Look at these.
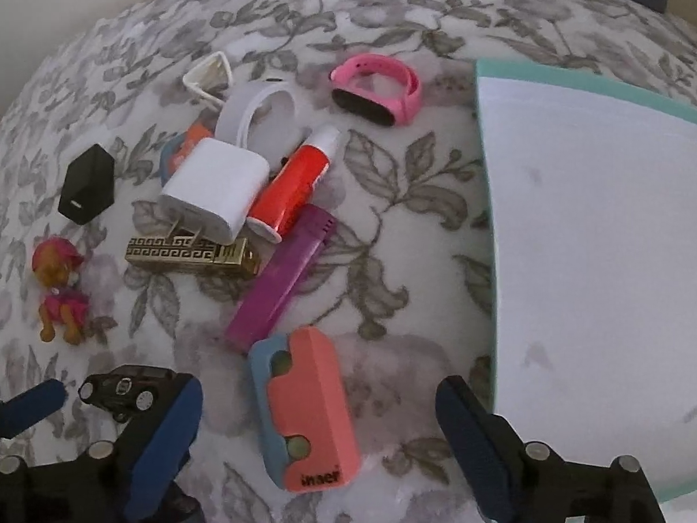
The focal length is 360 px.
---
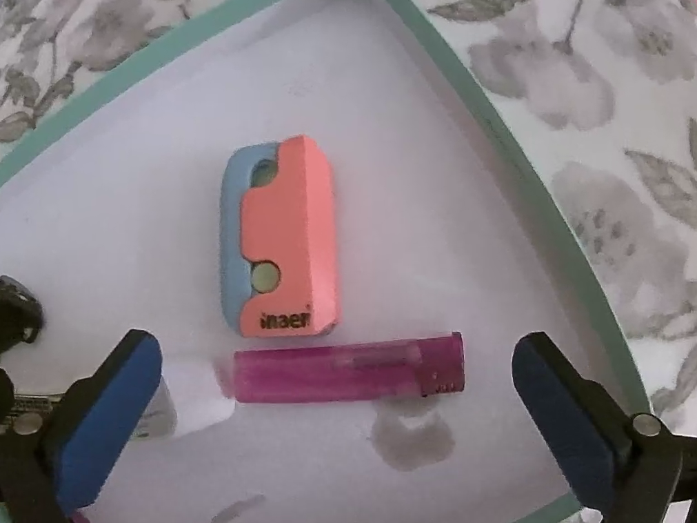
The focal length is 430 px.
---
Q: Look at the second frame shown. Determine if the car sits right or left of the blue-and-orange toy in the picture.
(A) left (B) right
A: A
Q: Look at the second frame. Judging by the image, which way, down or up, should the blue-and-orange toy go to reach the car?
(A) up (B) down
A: B
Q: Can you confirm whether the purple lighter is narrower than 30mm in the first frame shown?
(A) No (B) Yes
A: B
